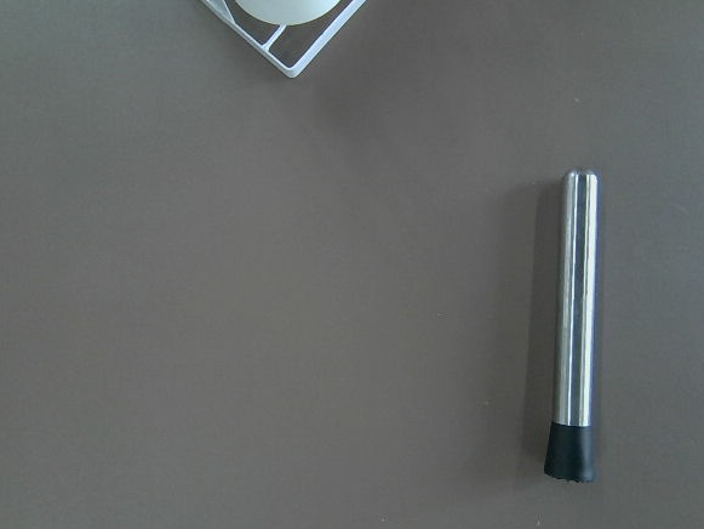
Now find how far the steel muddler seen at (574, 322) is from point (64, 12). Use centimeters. 42.4 cm
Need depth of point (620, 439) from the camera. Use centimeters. 38.5 cm
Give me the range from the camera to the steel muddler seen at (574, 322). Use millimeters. 378 mm
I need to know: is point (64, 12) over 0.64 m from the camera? no
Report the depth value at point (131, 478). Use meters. 0.390 m
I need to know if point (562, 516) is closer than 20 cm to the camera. no
